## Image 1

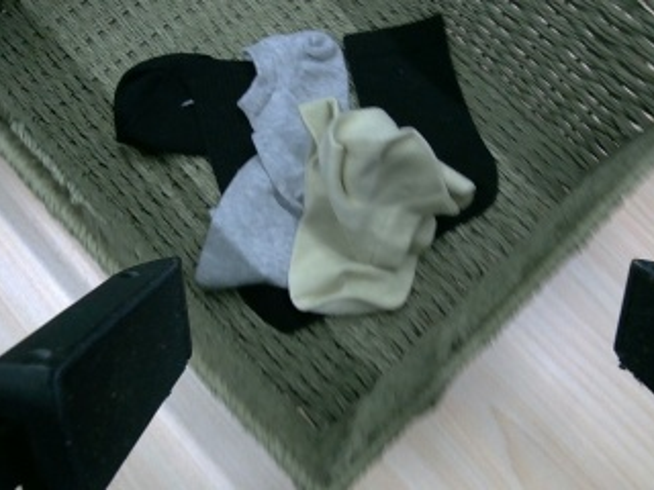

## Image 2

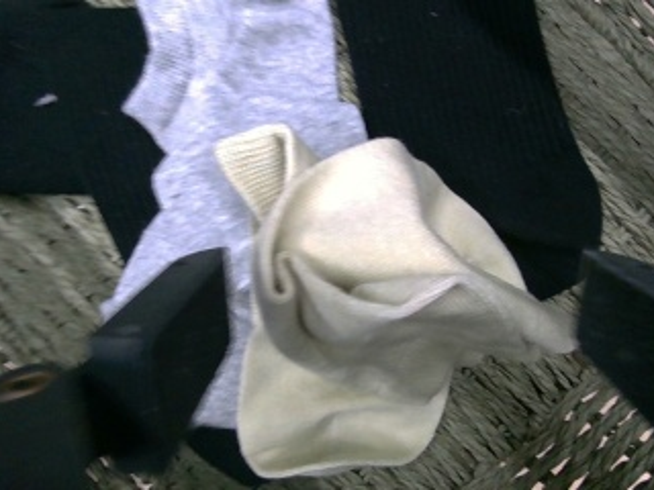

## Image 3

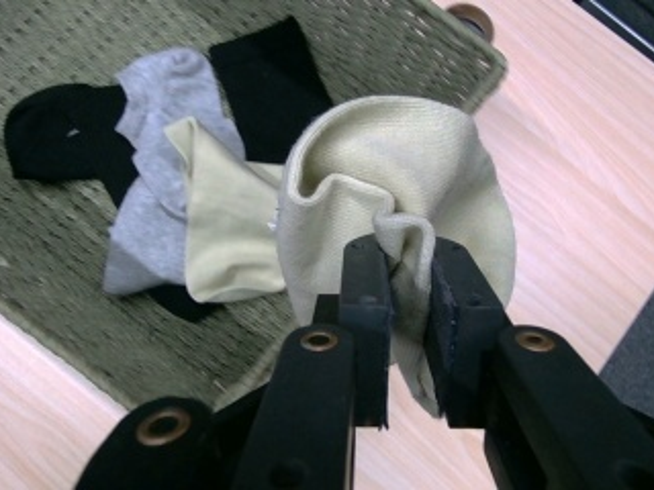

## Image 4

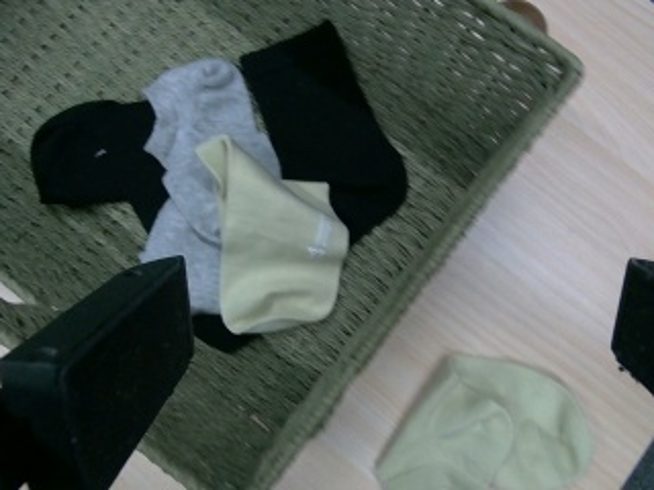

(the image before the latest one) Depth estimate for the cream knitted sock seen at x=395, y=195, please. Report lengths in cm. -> Around 11.4 cm.
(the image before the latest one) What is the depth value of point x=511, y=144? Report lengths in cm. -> Looks like 34.8 cm.
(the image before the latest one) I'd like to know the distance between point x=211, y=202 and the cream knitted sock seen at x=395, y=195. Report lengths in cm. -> roughly 21.1 cm
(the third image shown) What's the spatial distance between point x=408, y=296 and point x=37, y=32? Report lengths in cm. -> Approximately 40.0 cm.
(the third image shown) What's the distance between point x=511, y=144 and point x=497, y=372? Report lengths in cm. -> Straight line: 32.1 cm.
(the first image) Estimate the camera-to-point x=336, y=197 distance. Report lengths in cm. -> About 25.1 cm from the camera.
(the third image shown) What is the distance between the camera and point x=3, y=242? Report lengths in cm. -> The depth is 29.5 cm.
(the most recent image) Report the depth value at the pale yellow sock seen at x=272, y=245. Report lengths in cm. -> Around 28.5 cm.
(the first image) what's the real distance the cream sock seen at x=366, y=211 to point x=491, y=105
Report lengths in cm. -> I get 13.5 cm.
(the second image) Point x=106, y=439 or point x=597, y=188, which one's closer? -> Point x=106, y=439, by the look of it.
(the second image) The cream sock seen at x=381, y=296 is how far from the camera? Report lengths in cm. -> The camera is 9.9 cm from the cream sock seen at x=381, y=296.
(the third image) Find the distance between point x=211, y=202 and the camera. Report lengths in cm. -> It's about 30.2 cm away.
